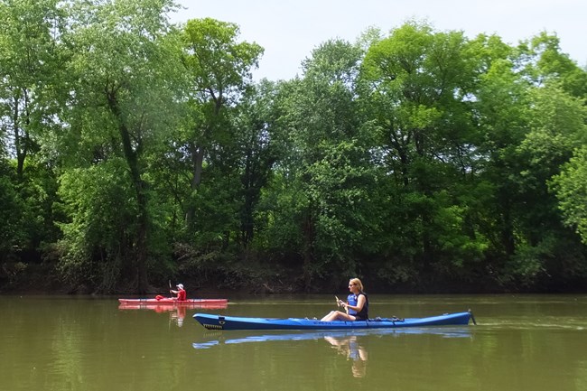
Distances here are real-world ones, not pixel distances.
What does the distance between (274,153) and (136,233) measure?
10.2 meters

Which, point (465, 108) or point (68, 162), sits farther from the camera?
point (465, 108)

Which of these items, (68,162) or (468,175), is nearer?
(68,162)

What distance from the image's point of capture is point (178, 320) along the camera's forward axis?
1747 centimetres

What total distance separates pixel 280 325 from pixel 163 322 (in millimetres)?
4452

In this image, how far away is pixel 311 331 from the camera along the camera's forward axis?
45.8 feet

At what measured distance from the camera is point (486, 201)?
3444cm

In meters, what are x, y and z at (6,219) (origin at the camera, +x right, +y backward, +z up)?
(-14.66, -30.22, -1.25)

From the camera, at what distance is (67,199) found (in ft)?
99.3

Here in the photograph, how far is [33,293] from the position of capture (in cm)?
3022

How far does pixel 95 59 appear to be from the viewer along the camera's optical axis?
2633 cm

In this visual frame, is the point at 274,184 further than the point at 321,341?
Yes

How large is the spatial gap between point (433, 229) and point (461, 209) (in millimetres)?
1906

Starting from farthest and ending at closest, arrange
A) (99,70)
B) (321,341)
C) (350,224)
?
(350,224)
(99,70)
(321,341)

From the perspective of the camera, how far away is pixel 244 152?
122 feet

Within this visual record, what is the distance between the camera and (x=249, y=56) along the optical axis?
3694cm

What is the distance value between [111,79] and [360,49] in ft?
50.1

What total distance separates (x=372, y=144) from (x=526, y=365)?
24373 millimetres

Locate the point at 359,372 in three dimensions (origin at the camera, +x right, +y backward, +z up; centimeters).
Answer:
(103, -916, -274)

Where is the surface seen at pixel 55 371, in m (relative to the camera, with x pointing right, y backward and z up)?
(-3.69, -9.16, -2.73)

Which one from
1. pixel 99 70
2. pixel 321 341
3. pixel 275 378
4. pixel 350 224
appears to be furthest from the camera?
pixel 350 224

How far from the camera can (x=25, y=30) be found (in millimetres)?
25953

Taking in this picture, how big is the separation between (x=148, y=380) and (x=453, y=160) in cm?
3005
